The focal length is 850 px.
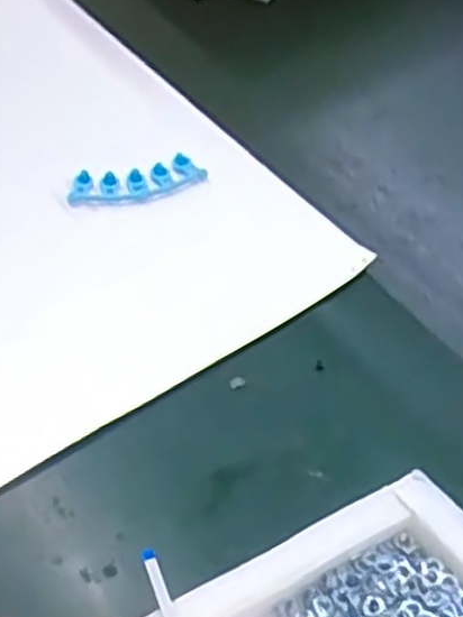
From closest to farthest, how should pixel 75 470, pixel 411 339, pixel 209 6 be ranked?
pixel 75 470, pixel 411 339, pixel 209 6

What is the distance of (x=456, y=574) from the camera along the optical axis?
403 mm

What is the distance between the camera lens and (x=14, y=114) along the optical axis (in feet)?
2.809

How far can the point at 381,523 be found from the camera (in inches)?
16.25

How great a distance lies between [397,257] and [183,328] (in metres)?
0.503

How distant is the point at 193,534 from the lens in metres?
0.465

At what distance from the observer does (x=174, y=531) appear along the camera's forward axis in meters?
0.463

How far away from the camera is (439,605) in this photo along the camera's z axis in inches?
15.43

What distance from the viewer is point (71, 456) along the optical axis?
45.7 centimetres

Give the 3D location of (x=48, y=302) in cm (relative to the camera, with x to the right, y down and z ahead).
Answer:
(-22.0, -0.6, 102.6)

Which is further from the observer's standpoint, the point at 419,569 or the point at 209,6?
the point at 209,6

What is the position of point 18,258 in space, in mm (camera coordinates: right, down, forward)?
(-240, -55, 964)

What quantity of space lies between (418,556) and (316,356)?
0.526 feet

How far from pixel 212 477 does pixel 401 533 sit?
118 millimetres

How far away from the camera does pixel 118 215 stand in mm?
892

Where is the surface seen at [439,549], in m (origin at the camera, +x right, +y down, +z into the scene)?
(0.101, 0.117, 0.411)

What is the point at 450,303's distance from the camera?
570mm

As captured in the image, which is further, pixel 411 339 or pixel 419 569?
pixel 411 339

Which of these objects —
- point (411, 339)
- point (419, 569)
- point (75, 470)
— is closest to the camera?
point (419, 569)

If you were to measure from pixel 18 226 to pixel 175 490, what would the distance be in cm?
56.3

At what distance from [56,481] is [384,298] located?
23.7 centimetres

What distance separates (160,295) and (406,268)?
0.479 m

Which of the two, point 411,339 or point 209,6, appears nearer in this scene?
point 411,339
